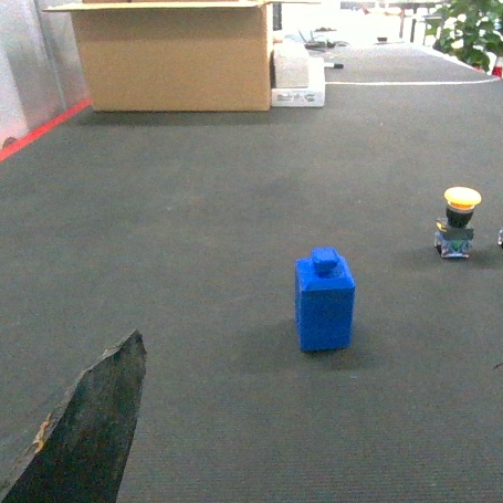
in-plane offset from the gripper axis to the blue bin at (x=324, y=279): right: 2.5 centimeters; down: 14.2 centimeters
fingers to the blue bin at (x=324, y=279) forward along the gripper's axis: 23.4 centimeters
